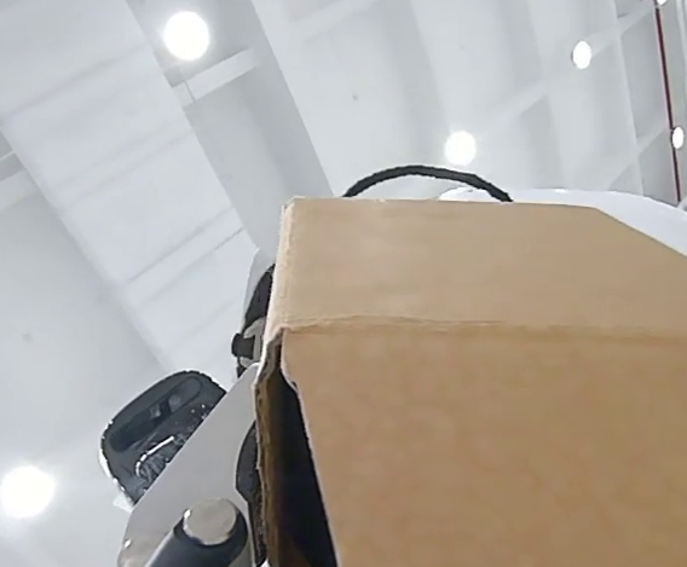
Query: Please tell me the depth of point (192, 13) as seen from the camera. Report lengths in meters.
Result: About 4.379 meters.
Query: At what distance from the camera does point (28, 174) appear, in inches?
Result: About 141.1 inches.
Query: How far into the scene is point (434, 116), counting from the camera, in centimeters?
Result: About 590.4 centimeters.
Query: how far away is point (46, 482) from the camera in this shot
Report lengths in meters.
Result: About 3.859 meters.
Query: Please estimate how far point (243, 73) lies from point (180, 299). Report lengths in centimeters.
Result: About 177.2 centimeters.
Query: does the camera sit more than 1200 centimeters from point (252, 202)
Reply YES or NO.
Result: NO.
